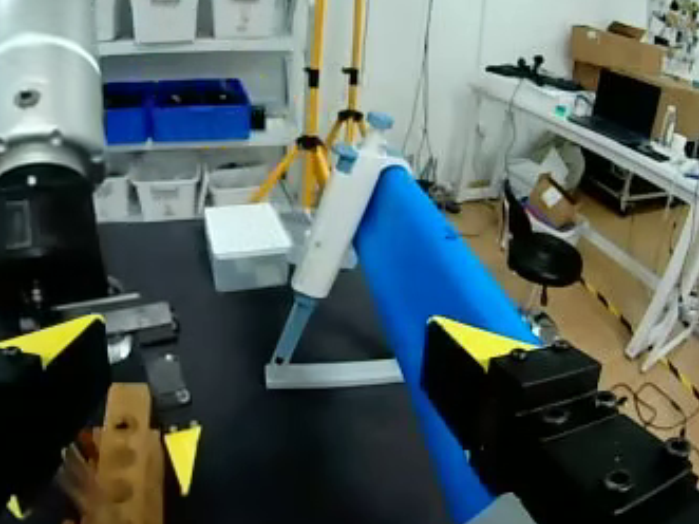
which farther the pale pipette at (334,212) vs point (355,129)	Point (355,129).
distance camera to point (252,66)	2.14 m.
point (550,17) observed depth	2.57 m.
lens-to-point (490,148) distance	2.86 m.
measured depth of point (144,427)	0.30 m.
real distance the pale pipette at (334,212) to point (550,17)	3.13 m.
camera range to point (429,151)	2.76 m.
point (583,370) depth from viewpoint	0.08 m.
